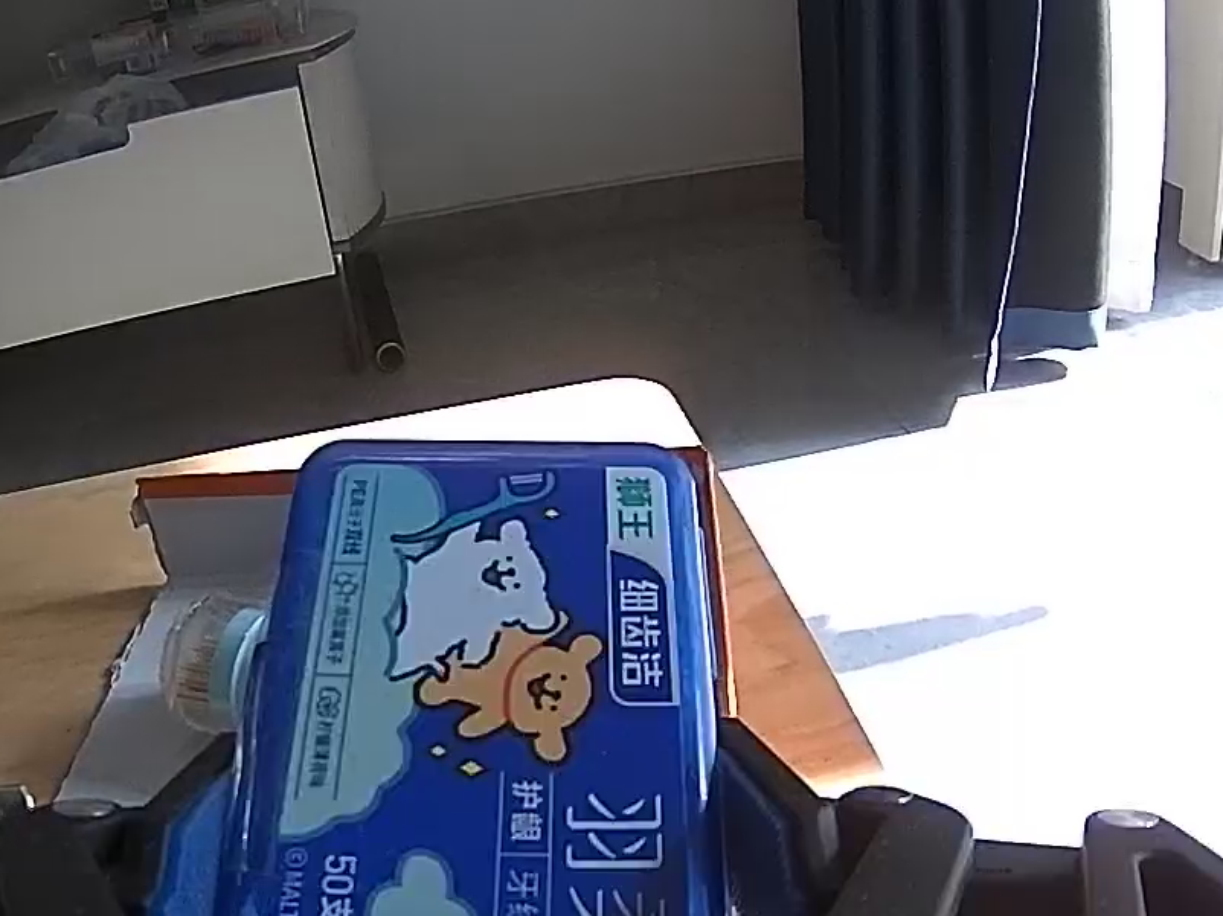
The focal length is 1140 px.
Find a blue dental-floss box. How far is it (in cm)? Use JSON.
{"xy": [467, 831], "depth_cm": 11.3}
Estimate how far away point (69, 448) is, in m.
1.475
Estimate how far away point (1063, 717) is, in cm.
84.3
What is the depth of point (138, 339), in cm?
173.1
